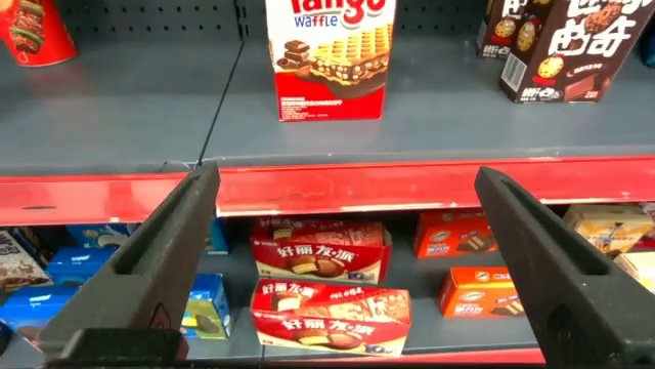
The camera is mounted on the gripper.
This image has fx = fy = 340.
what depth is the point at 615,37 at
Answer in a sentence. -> The camera is separated from the point at 615,37 by 306 mm.
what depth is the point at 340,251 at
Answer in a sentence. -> The camera is separated from the point at 340,251 by 611 mm.
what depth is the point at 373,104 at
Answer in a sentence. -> The camera is separated from the point at 373,104 by 317 mm.
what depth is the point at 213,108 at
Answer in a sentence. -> The camera is separated from the point at 213,108 by 347 mm.
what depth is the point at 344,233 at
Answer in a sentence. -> The camera is separated from the point at 344,233 by 619 mm.
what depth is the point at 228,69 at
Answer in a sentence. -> The camera is separated from the point at 228,69 by 420 mm.
